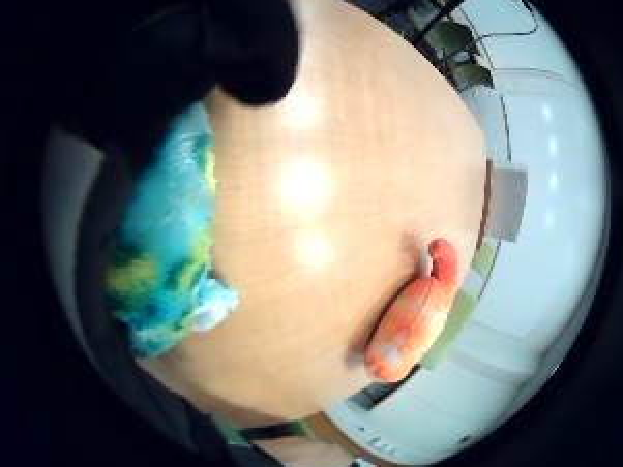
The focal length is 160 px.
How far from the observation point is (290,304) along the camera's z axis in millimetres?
60

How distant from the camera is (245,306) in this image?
5.1 centimetres

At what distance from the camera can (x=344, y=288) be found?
70 millimetres

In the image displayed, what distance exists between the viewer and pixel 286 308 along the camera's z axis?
2.35 inches

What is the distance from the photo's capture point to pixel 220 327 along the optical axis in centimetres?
5.0

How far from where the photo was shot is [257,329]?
2.25 inches

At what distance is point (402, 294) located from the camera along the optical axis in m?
0.103

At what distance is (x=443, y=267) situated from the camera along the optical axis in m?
0.092
